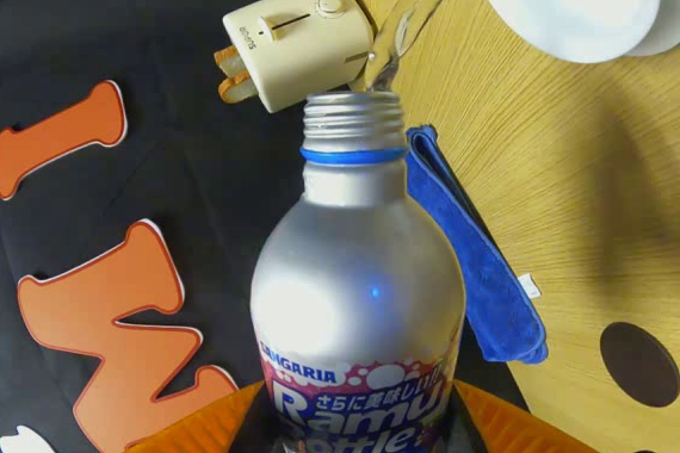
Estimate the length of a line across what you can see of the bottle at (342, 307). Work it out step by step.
Physical size ~ 5.7 cm
Endpoints: (251, 307), (464, 307)
Size in pixels = 464 - 251 = 213 px
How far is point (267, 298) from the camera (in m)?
0.094
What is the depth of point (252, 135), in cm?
49.6
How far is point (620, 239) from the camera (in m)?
0.171
